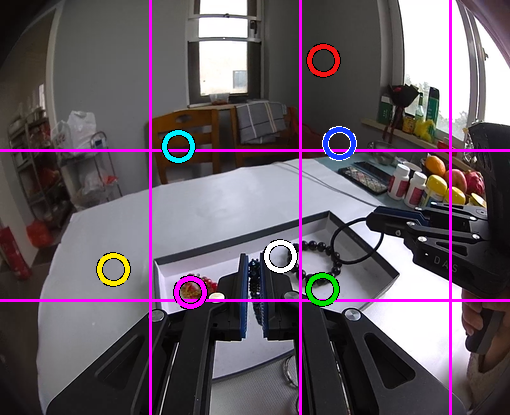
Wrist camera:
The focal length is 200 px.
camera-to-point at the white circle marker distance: 294 mm.
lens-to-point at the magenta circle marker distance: 234 mm.
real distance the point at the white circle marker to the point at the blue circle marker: 1092 mm.
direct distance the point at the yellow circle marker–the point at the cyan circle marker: 952 mm.
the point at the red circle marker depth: 949 mm.
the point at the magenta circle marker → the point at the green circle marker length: 178 mm.
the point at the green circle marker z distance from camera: 242 mm.
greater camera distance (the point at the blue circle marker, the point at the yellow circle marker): The point at the blue circle marker.
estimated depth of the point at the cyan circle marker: 1055 mm.
